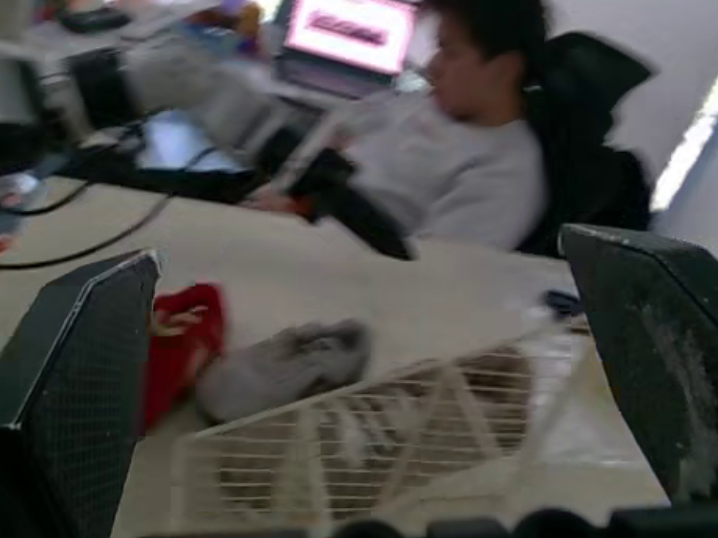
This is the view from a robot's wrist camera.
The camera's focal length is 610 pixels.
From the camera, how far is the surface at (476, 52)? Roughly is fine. About 960 mm.
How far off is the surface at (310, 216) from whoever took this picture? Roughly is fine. About 470 mm.
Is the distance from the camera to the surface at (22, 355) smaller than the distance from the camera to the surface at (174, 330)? Yes.
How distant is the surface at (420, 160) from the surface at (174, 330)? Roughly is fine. About 685 mm.
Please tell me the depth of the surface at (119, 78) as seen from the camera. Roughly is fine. About 436 mm.
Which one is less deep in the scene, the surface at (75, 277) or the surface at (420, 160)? The surface at (75, 277).
